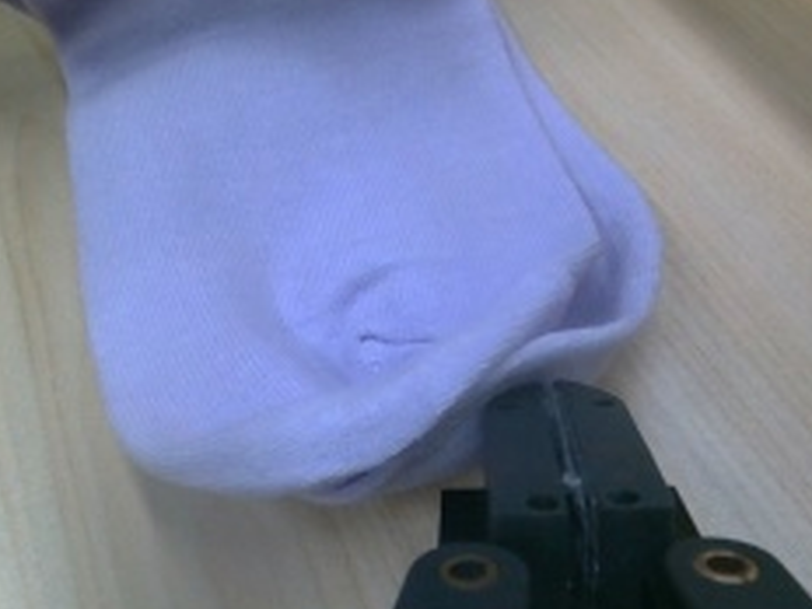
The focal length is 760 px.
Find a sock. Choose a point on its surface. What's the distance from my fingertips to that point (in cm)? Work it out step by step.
Where the fingertips would meet: pixel (541, 446), depth ≈ 11.2 cm
Sock: pixel (365, 236), depth ≈ 10.9 cm
Forward = object depth - fingertip depth = 10.9 - 11.2 = -0.3 cm
Right of the fingertips ≈ -2.5 cm
Down from the fingertips ≈ -3.0 cm
Straight-line distance = √(forward² + right² + down²) = √((-0.3)² + (-2.5)² + (-3.0)²) = 3.9 cm
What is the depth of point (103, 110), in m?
0.126
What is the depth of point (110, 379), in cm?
9.3
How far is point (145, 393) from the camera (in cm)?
9.2
